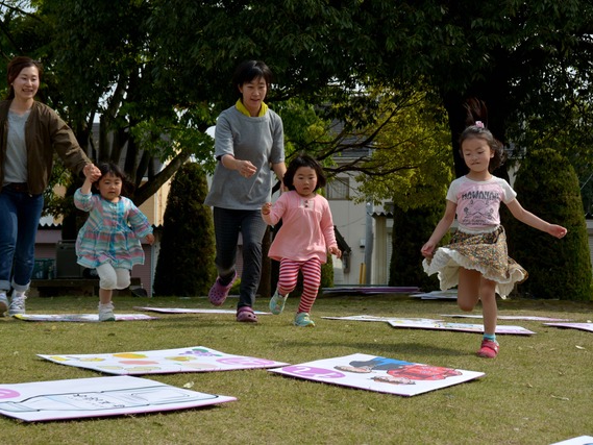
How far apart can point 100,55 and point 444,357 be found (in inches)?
506

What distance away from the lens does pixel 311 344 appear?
18.6 ft

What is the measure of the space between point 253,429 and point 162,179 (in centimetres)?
1953

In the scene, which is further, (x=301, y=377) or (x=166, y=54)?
(x=166, y=54)

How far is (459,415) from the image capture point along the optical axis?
12.0 ft

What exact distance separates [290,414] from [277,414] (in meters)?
0.05

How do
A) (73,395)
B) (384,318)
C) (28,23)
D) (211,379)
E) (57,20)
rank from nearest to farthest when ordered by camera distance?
(73,395) < (211,379) < (384,318) < (57,20) < (28,23)

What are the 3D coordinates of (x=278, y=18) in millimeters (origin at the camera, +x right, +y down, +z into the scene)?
(-272, -3134, 12989)

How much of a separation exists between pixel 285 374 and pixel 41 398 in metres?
1.35

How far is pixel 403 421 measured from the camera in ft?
11.5

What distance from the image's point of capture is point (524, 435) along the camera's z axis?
3.38m

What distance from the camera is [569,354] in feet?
18.9

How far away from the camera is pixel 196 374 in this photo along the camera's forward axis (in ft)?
14.2

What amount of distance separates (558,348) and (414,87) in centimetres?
1337

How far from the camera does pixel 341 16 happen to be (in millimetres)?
12833

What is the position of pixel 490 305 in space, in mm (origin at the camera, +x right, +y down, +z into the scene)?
(1307, 562, 5733)

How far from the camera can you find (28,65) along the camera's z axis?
6.95 metres

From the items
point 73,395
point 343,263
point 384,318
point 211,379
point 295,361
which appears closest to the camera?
point 73,395

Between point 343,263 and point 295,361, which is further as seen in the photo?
point 343,263

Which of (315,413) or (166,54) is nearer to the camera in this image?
(315,413)

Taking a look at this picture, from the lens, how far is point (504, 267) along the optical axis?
5610mm

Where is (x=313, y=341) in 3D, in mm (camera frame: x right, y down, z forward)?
(115, 823, 5870)

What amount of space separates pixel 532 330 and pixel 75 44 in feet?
39.7
